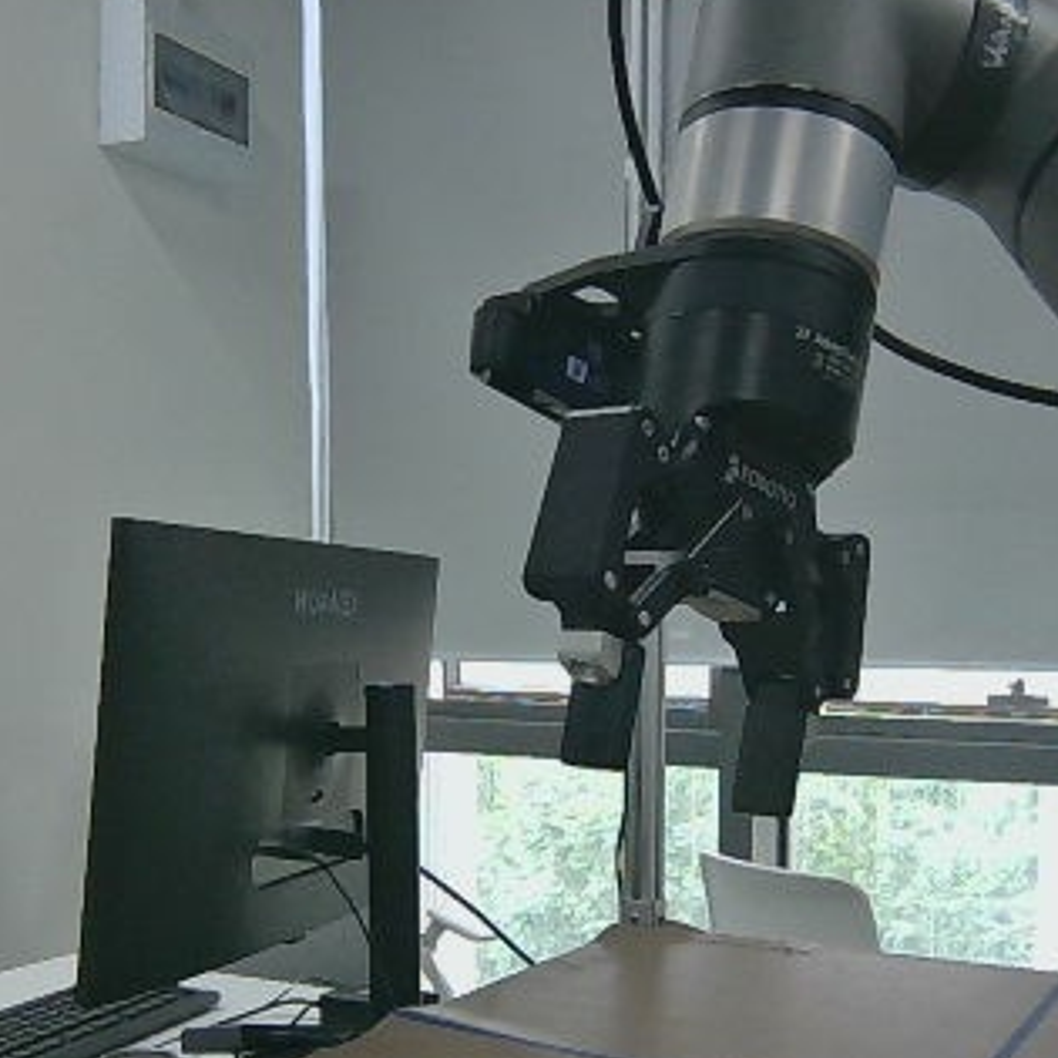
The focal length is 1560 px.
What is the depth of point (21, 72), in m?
2.333
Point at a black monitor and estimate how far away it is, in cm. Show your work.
Location: (250, 643)
Edges: (245, 954), (277, 538)
Size in pixels = √((277 - 245)² + (954 - 538)²) = 417 px
True size ≈ 31.0 cm
Depth = focal length × true size / size in pixels = 1560 × 31.0 / 417 = 116.0 cm
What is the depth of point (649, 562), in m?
0.448
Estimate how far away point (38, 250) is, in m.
2.368
